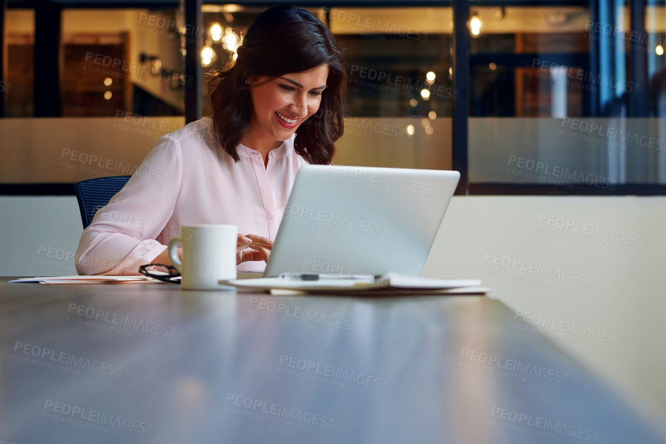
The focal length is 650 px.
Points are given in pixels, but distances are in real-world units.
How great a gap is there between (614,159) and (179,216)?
2.38 m

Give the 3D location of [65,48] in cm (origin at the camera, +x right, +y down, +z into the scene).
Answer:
(-175, -113, 422)

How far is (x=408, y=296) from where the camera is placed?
3.39 ft

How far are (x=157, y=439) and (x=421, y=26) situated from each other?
4.46 m

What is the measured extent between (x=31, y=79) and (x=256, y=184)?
2888mm

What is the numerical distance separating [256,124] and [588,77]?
237 centimetres

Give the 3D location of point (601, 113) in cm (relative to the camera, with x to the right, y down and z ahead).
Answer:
(141, -56, 341)

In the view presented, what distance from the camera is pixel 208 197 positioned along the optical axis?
1.82 meters

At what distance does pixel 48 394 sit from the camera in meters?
0.36

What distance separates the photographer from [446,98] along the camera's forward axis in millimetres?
4096

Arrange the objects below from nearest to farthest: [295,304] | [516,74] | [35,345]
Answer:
[35,345] → [295,304] → [516,74]

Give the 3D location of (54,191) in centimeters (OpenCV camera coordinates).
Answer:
(-131, -14, 304)

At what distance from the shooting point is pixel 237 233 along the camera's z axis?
128cm

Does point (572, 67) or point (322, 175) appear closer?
point (322, 175)

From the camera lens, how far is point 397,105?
172 inches

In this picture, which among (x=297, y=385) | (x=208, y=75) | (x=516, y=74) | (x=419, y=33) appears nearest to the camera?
(x=297, y=385)

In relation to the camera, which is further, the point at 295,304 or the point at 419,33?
the point at 419,33

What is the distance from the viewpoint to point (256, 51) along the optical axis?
1.82 m

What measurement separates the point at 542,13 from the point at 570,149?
1.22m

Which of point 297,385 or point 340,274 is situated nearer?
point 297,385

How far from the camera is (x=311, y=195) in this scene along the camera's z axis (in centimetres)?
109

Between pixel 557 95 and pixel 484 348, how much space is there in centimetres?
337

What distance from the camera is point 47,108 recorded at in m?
4.08
